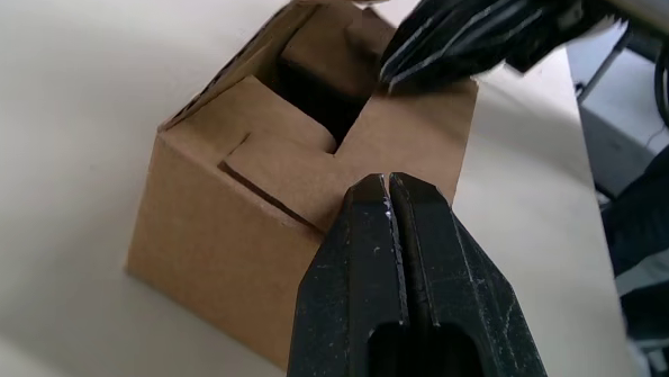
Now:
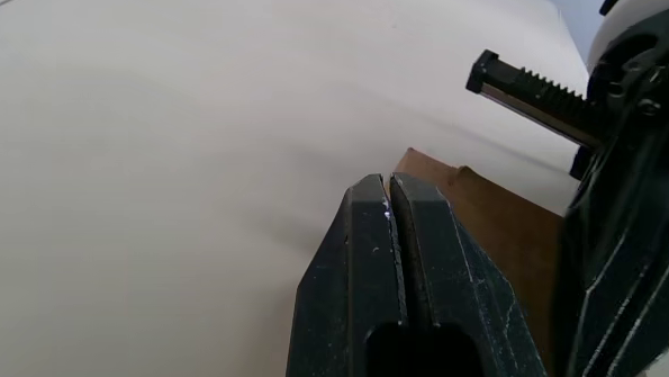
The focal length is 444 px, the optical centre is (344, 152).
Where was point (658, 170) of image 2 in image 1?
[511, 11]
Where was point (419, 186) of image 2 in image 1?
on the gripper
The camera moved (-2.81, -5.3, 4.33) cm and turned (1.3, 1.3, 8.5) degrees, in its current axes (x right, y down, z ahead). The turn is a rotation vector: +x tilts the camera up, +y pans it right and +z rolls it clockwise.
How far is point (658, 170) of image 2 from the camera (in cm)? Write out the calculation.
Same point in image 1: (511, 11)
Lens distortion: small
Without the rotation = (511, 11) rotated by (-1.3, -1.3, -8.5) degrees = (477, 1)
Disparity in x = 477 - 658 = -181 px
Pixels from centre = 477 - 344 = 133 px
Depth = (focal length * move right - pixels from centre * move ahead) / disparity = (444 * (-2.81) - 133 * 4.33) / (-181) = (-1247.64 - 575.89) / (-181) = -1823.53 / (-181) = 10.1 cm
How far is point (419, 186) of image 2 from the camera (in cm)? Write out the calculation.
Same point in image 1: it moves with the camera, so can't triangulate
Depth by eye ≈ 8.5 cm
